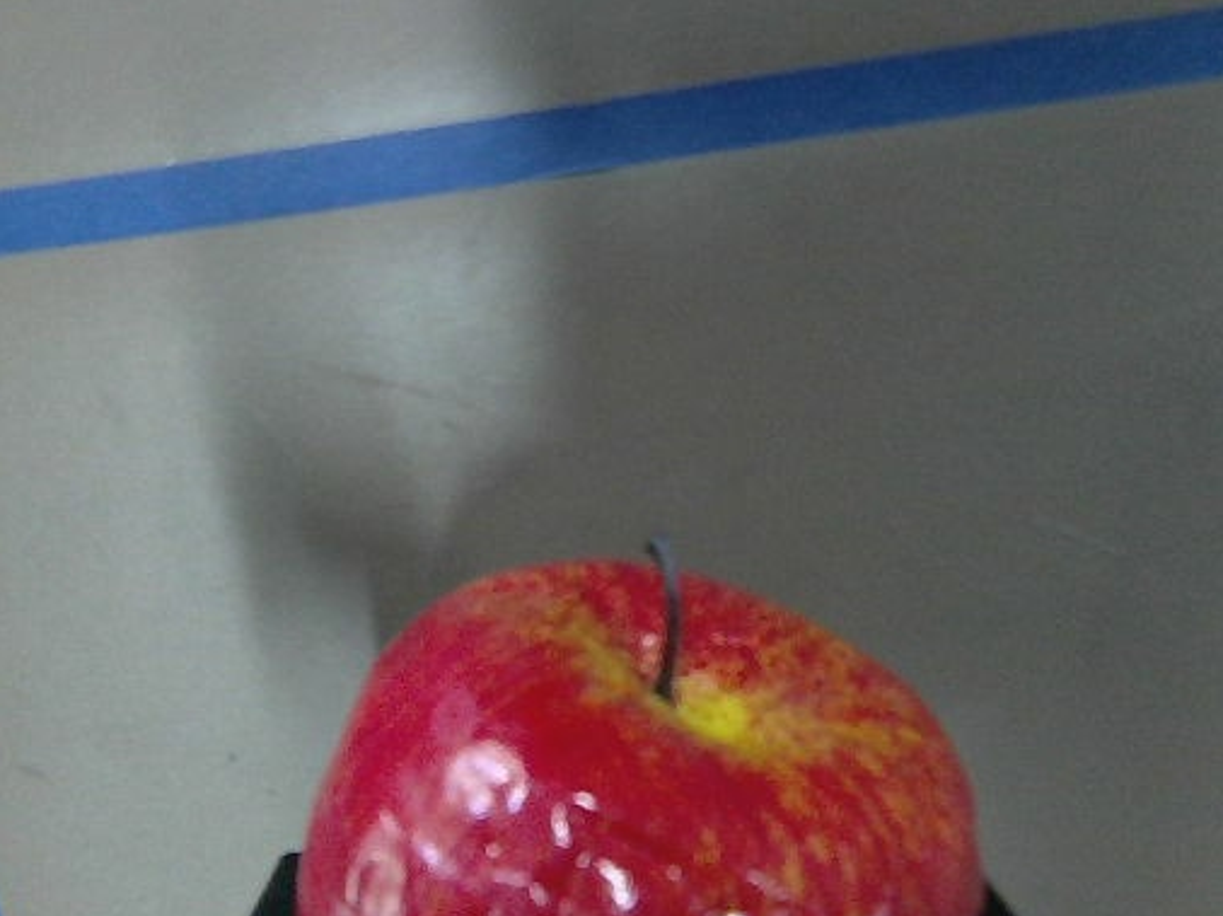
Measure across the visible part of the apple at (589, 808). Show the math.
Actual size ≈ 8.2 cm
Opposite edges: (315, 808), (972, 808)
Size in the image = 972 - 315 = 657 px
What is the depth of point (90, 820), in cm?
20.2
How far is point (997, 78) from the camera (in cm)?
16.3
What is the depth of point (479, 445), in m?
0.181
